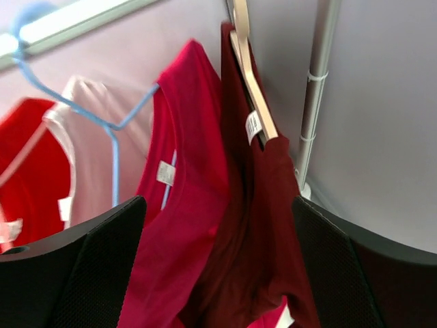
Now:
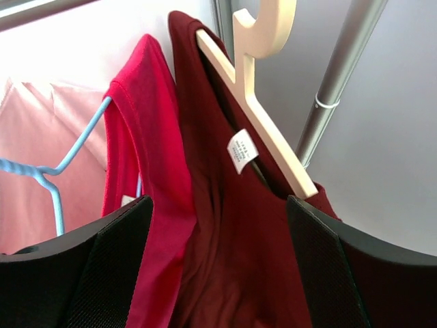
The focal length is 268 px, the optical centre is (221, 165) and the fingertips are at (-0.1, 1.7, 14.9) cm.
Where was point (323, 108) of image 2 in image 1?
[314, 81]
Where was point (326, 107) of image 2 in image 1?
[316, 80]
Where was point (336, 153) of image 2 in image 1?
[336, 124]
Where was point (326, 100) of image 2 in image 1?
[316, 73]
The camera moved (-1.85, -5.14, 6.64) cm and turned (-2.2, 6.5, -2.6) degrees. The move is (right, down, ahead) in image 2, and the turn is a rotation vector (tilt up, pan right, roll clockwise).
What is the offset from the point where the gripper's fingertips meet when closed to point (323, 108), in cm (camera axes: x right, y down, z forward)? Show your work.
Match in image 1: (314, 81)
Lens distortion: small
Corrected for the turn = (314, 81) rotated by (2.2, -6.5, 2.6) degrees = (286, 76)
Shift in x = 286 − 323 = -37 px
Pixels from centre = 286 − 221 = 65 px
Depth = (focal length × move right − pixels from centre × move ahead) / shift = (268 × (-1.85) − 65 × 6.64) / (-37) = (-495.8 − 431.6) / (-37) = -927.4 / (-37) = 25.1 cm
Right of the camera = (x − centre x) × depth / focal length = (323 − 221) × 25.1 / 268 = 9.6 cm
Down from the camera = (y − centre y) × depth / focal length = (108 − 165) × 25.1 / 268 = -5.3 cm
Offset = (right, down, depth) − fingertips = (9.6, -5.3, 25.1) − (-0.1, 1.7, 14.9) = (9.7, -7.0, 10.2) cm
Between the fingers? no
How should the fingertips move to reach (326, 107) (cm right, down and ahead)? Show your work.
Match in image 1: (316, 80)
Lens distortion: small
Corrected for the turn = (316, 80) rotated by (2.2, -6.5, 2.6) degrees = (288, 75)
Shift in x = 288 − 326 = -38 px
Pixels from centre = 288 − 221 = 67 px
Depth = (focal length × move right − pixels from centre × move ahead) / shift = (268 × (-1.85) − 67 × 6.64) / (-38) = (-495.8 − 444.88) / (-38) = -940.68 / (-38) = 24.8 cm
Right of the camera = (x − centre x) × depth / focal length = (326 − 221) × 24.8 / 268 = 9.7 cm
Down from the camera = (y − centre y) × depth / focal length = (107 − 165) × 24.8 / 268 = -5.4 cm
Offset = (right, down, depth) − fingertips = (9.7, -5.4, 24.8) − (-0.1, 1.7, 14.9) = (9.8, -7.1, 9.9) cm
Between the fingers? no
